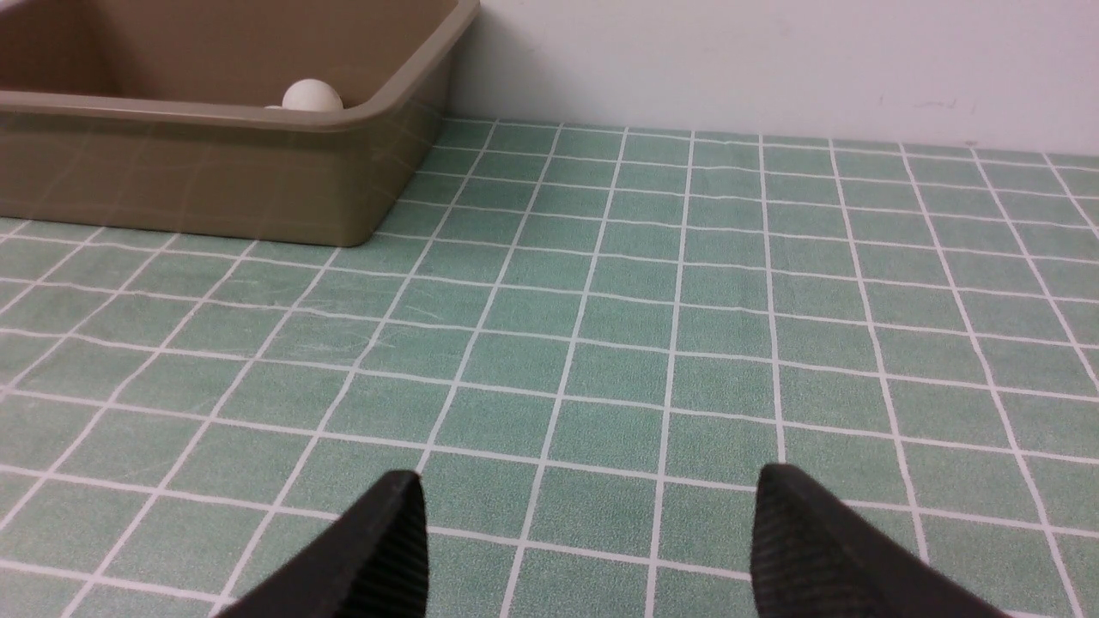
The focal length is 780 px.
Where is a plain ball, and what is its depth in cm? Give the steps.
Location: (311, 95)
Edge pixels: (284, 95), (338, 95)
Size in pixels = 338 − 284 = 54 px
Physical size ≈ 3.5 cm
Distance = focal length × physical size ÷ size in pixels = 780 × 3.5 ÷ 54 = 50.6 cm
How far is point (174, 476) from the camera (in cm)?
31.0
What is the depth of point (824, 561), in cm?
9.1
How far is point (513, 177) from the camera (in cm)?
51.6
